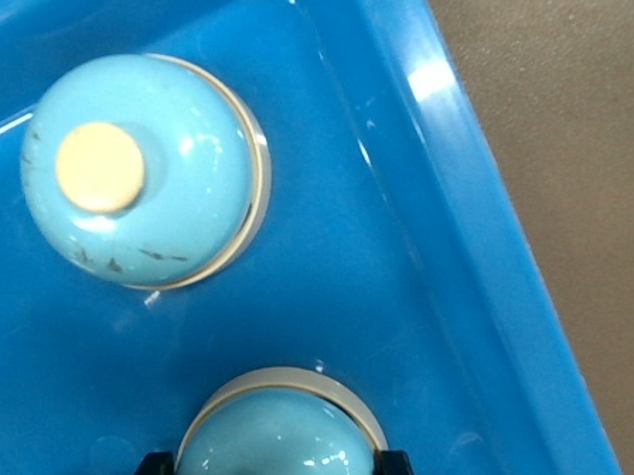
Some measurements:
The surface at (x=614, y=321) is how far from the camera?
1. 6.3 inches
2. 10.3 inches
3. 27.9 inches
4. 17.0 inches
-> 1
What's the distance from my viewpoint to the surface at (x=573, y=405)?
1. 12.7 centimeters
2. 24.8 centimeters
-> 1
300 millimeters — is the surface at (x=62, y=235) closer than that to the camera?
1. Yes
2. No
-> 1
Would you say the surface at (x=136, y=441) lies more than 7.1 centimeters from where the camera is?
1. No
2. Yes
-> 2
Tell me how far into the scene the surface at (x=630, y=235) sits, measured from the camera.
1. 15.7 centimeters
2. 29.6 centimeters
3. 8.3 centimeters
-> 1
